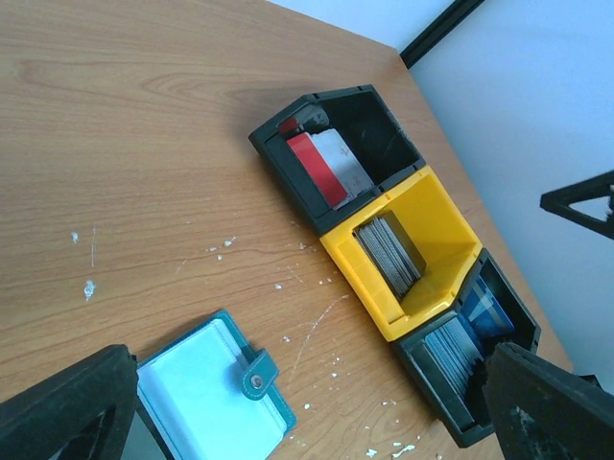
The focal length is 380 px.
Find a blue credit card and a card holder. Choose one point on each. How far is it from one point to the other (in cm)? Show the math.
Blue credit card: pixel (483, 310), depth ≈ 45.5 cm
Card holder: pixel (214, 404), depth ≈ 24.8 cm
Difference in the image plane ≈ 27.9 cm
Depth difference = 45.5 - 24.8 = 20.7 cm
Distance = √(difference in the image plane² + depth difference²) = √(27.9² + 20.7²) = 34.7 cm
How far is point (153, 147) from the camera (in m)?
0.323
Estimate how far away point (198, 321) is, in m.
0.279
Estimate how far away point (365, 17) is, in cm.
67.8
